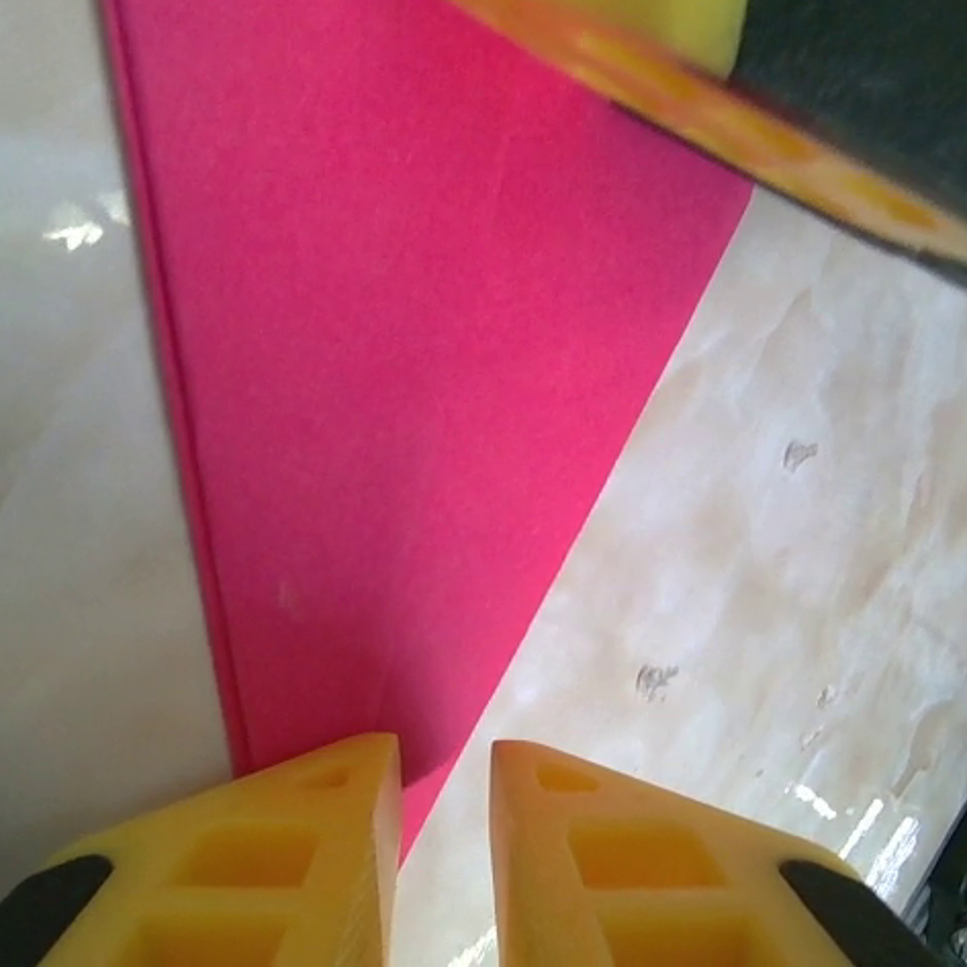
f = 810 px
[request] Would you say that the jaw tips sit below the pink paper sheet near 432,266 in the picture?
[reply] Yes.
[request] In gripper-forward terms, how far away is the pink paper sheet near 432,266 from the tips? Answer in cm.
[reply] Estimated 1.7 cm.
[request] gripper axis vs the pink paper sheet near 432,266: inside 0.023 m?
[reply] no
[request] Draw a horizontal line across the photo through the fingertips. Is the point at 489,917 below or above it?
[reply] The point at 489,917 appears below the fingertips in the photo.
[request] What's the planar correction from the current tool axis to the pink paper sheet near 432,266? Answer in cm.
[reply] Move the gripper 0.2 cm left and 5.5 cm up.
